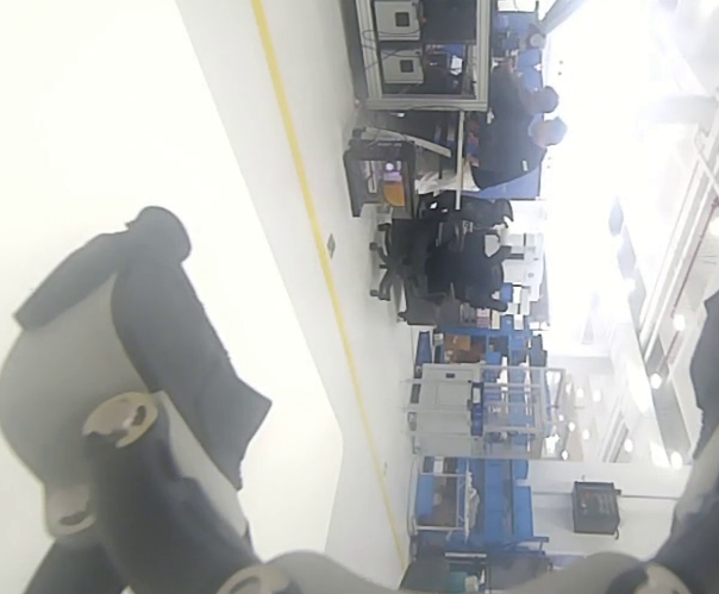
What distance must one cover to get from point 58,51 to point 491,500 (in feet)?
20.80

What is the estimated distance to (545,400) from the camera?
598.1 cm

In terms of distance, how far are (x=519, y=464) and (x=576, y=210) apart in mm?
3273

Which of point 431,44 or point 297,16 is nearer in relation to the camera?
point 297,16

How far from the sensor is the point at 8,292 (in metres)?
0.35

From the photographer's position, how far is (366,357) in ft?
13.63

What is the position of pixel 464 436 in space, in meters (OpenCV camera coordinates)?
(1.263, 1.543, 6.006)

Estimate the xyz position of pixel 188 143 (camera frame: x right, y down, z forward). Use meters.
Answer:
(-0.144, -0.141, 0.509)

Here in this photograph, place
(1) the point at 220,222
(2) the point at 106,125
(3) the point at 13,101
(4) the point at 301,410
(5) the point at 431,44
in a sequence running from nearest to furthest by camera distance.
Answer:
(3) the point at 13,101, (2) the point at 106,125, (1) the point at 220,222, (4) the point at 301,410, (5) the point at 431,44

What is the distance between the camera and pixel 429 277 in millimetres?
4351

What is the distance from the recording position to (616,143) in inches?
244.42

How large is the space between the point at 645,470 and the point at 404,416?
309.3cm

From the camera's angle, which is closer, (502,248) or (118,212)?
(118,212)

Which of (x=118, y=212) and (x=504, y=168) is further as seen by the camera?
(x=504, y=168)

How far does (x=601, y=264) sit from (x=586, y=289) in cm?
40.7

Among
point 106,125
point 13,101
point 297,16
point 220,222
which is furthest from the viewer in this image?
point 297,16

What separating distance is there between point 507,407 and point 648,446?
2.28 m

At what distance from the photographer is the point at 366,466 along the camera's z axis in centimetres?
433.1

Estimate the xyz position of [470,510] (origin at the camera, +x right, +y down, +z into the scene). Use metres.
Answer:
(1.305, 2.311, 5.923)

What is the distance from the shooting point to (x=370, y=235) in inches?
163.01

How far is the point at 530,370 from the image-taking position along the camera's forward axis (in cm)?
598.4

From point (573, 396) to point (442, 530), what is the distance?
99.80 inches

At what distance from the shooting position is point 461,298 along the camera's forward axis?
4519mm
